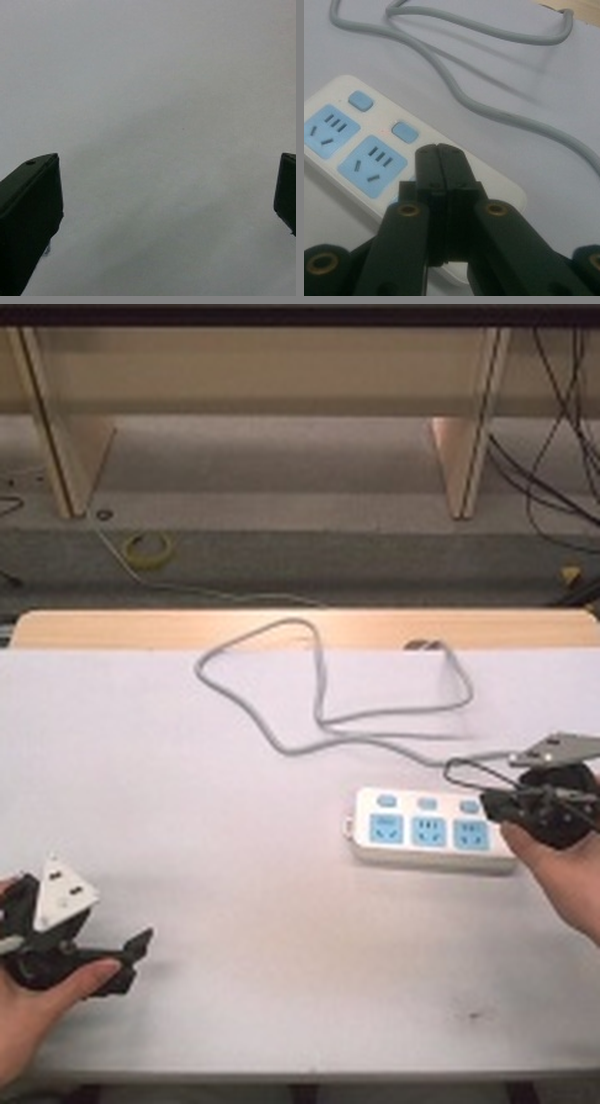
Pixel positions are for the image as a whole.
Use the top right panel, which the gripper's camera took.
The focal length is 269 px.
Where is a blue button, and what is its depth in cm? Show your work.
Location: (404, 131)
Edges: (395, 125), (415, 139)
Apparent span = sqrt((415 - 395)**2 + (139 - 125)**2) = 24 px
Real span ~ 1.8 cm
Distance = focal length * real span / apparent span = 269 * 1.8 / 24 = 20.2 cm
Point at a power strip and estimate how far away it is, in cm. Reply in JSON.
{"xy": [355, 148], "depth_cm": 17.9}
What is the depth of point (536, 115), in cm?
23.5
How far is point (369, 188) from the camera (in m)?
0.17
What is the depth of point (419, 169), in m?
0.09
